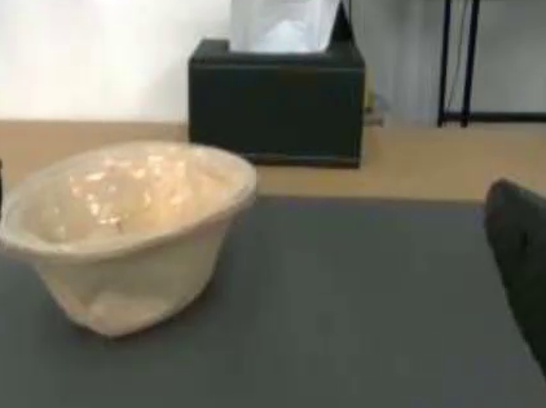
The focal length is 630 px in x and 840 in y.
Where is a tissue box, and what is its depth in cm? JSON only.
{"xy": [269, 107], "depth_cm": 72.5}
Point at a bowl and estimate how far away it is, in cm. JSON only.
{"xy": [101, 247], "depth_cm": 39.6}
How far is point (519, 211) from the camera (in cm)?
11.4
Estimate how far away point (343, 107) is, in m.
0.71
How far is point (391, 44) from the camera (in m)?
2.94
